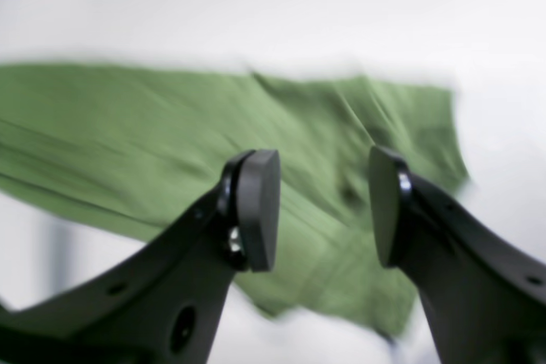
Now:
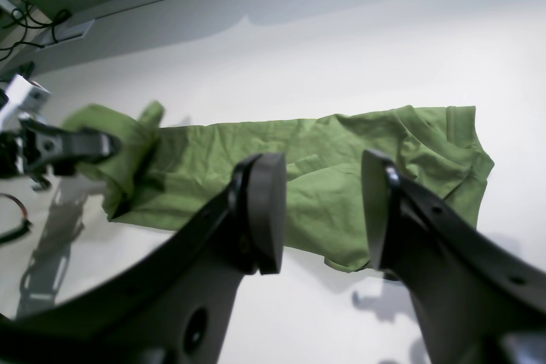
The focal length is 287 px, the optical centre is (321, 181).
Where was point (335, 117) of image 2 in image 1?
[257, 81]
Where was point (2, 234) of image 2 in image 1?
out of view
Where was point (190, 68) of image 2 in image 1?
out of view
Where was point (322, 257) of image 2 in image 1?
hidden
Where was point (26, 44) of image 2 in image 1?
out of view
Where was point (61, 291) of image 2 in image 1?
out of view
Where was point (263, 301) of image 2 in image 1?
hidden
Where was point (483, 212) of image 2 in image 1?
hidden
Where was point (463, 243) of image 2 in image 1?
on the gripper
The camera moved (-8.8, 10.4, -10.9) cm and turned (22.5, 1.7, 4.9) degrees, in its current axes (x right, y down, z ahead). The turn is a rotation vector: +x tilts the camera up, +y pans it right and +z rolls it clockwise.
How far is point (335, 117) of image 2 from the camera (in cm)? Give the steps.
In image 1: (257, 81)
Lens distortion: small
With the camera's turn undone = (257, 81) rotated by (-22.5, -1.7, -4.9) degrees = (248, 203)
Disparity in x = 248 - 335 = -87 px
Pixels from centre = 248 - 321 = -73 px
Depth = (focal length * move right - pixels from centre * move ahead) / disparity = (287 * (-8.8) - (-73) * (-10.9)) / (-87) = (-2525.6 - 795.7) / (-87) = -3321.3 / (-87) = 38.2 cm
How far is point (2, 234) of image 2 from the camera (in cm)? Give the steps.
In image 1: out of view, so can't triangulate
Depth by eye ≈ 49.4 cm
